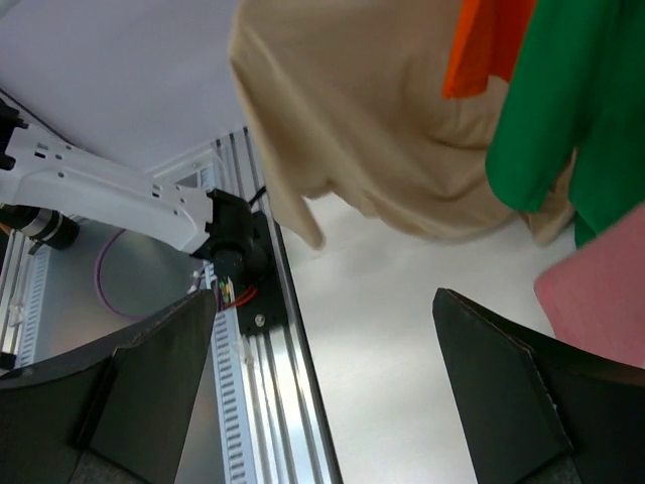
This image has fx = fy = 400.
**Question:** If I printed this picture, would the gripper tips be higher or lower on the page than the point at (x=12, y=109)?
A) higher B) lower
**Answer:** B

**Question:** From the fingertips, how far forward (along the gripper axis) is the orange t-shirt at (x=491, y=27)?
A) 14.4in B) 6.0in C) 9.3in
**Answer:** C

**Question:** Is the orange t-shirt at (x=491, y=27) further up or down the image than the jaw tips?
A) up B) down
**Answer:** A

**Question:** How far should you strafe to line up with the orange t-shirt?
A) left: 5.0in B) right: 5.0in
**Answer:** B

